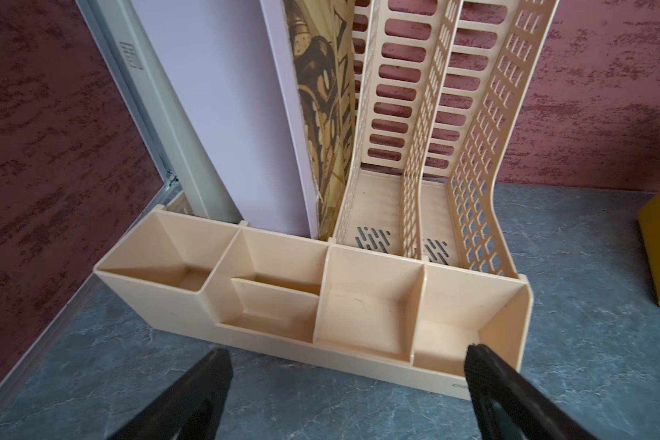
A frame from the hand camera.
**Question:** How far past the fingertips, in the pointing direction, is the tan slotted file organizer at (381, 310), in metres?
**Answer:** 0.113 metres

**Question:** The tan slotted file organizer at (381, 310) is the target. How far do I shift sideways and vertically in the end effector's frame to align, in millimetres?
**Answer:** 32 millimetres right, 94 millimetres down

